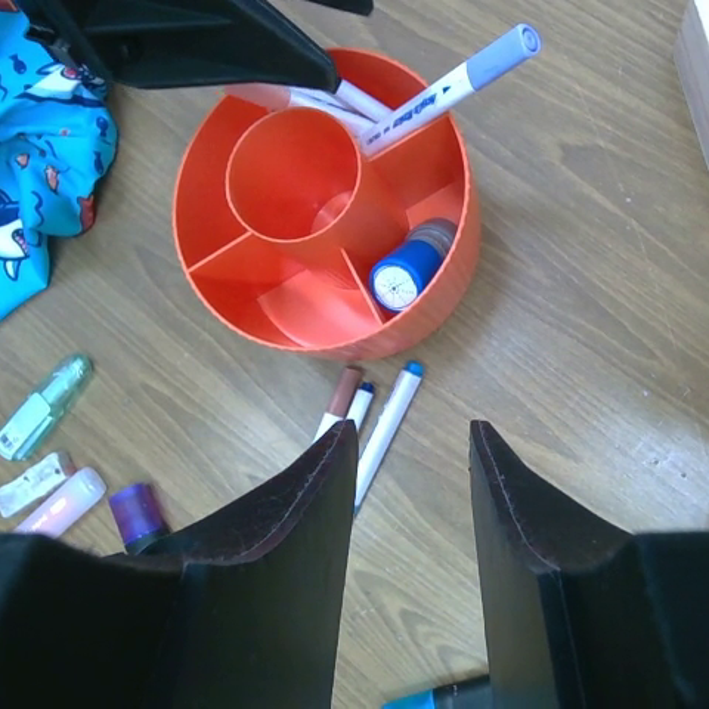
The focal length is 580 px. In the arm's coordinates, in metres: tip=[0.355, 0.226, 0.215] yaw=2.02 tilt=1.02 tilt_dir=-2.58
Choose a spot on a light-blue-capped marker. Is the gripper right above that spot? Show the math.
Light-blue-capped marker: at (522, 43)
Going straight down, the gripper lands at: (485, 437)
Gap right in the image ≈ 0.030 m
Gap up in the image ≈ 0.143 m
Image right, in the arm's axes = (cos(yaw), sin(yaw)) = (cos(2.02), sin(2.02)) = (-0.434, 0.901)
Image up, in the arm's axes = (-sin(yaw), cos(yaw)) = (-0.901, -0.434)
Move = gap right · image right + gap up · image up = 0.030 · (-0.434, 0.901) + 0.143 · (-0.901, -0.434) = (-0.142, -0.035) m
New position = tip + move = (0.355, 0.226) + (-0.142, -0.035) = (0.213, 0.191) m
Length of the move = √((-0.142)² + (-0.035)²) = 0.146 m
Lined up (within 0.02 m)? 0.146 ≥ 0.02, so no
